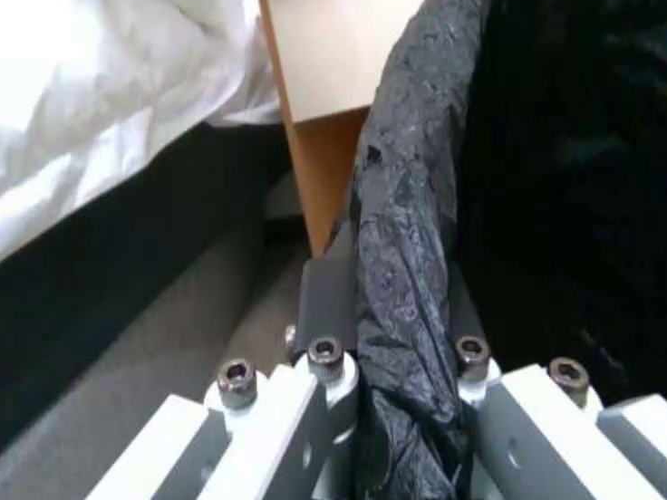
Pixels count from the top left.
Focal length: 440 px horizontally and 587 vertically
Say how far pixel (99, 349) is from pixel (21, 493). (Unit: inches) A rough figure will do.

5

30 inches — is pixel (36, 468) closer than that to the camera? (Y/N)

Y

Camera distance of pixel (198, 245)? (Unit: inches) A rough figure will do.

24

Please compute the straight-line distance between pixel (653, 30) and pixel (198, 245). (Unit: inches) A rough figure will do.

21

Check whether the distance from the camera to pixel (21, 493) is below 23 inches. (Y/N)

Y

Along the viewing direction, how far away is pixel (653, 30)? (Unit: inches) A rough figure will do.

7

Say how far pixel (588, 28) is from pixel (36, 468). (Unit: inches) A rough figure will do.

19

